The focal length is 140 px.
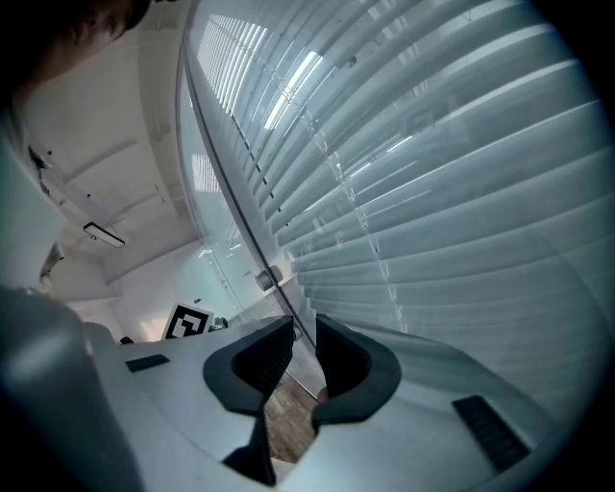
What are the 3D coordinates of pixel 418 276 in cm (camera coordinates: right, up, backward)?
(7.6, -2.2, -8.3)

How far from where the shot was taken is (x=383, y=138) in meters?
0.066

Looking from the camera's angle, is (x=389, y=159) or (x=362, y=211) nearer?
(x=389, y=159)

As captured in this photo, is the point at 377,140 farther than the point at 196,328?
No

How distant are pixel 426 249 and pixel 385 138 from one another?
69 mm

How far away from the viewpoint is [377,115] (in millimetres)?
62

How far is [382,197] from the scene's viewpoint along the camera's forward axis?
8.2 cm

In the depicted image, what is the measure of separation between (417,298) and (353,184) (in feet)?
0.314

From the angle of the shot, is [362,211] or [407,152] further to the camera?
[362,211]

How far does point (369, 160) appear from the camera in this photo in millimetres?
78

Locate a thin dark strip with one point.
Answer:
(249, 232)

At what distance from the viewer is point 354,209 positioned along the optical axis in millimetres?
101

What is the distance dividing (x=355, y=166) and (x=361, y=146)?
1.4 centimetres

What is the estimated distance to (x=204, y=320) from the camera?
0.166 metres

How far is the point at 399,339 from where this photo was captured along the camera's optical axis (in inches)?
4.41

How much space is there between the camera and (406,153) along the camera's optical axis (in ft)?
0.201

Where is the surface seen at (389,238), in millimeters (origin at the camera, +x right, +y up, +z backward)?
(56, 3, -89)

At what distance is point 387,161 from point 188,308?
277mm
